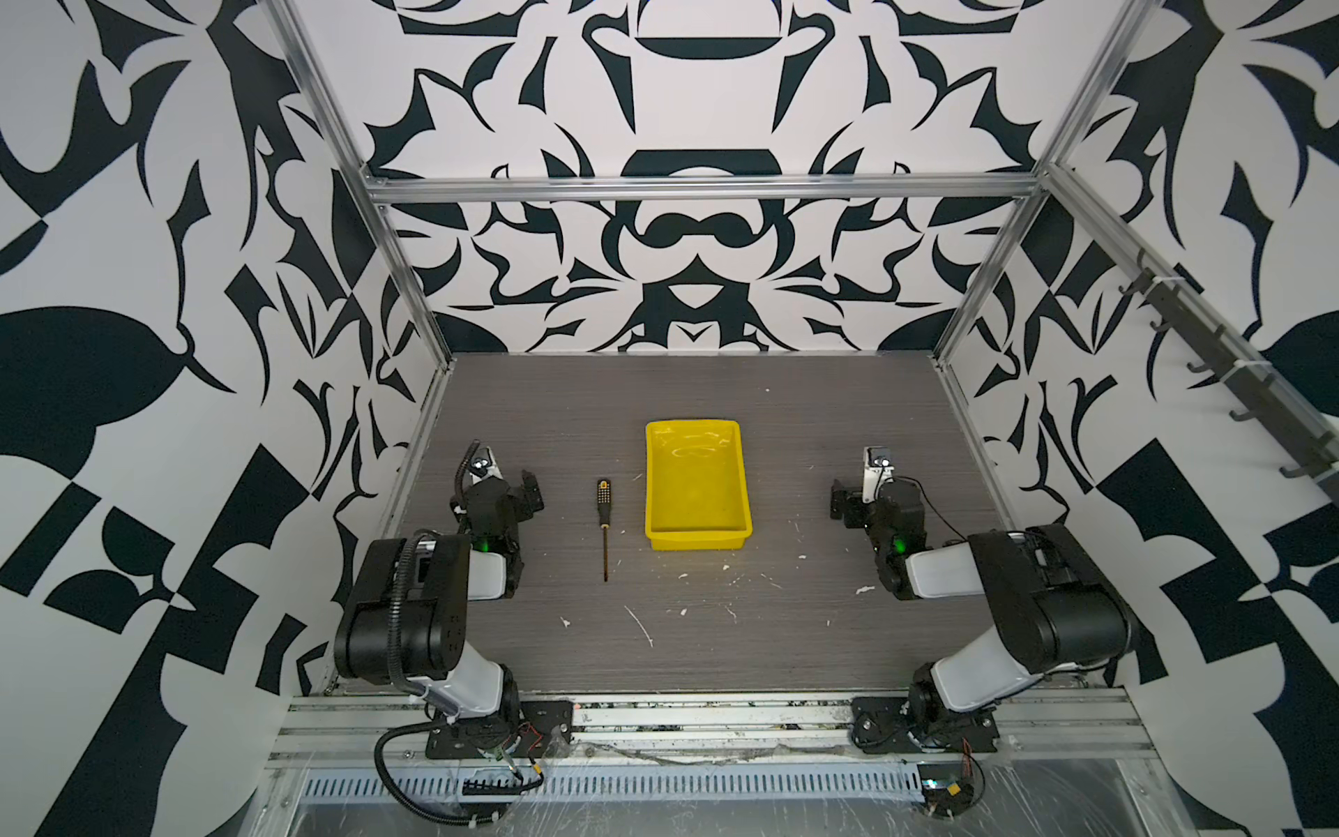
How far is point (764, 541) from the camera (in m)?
0.942
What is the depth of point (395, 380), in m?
1.098
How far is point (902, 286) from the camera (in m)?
1.147
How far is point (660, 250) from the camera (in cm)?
106.4
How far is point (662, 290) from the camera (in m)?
1.154
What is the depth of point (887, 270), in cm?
111.7
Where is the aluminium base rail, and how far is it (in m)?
(814, 719), 0.769 m
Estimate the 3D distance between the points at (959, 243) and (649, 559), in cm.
86.5
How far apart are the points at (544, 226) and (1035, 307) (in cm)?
93.7
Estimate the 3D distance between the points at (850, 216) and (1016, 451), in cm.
55.8
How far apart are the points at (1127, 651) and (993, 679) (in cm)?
13.5
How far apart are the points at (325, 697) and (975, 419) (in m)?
1.338
